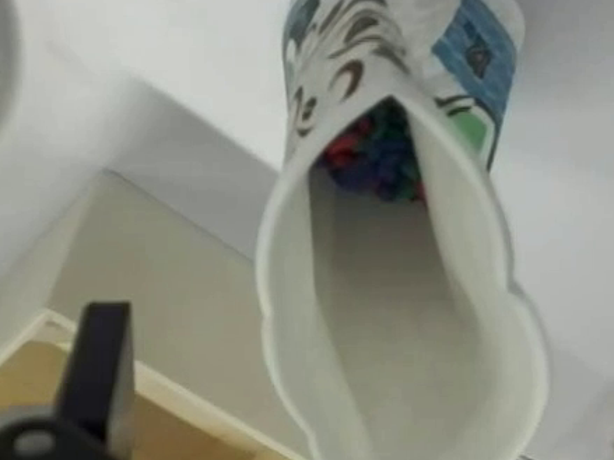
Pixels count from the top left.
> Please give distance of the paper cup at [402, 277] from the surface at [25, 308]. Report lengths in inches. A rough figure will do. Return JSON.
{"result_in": 5}
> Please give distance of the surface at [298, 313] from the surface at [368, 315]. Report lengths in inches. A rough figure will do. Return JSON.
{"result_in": 2}
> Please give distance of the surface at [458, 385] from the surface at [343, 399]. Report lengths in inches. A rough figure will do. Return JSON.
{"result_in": 1}
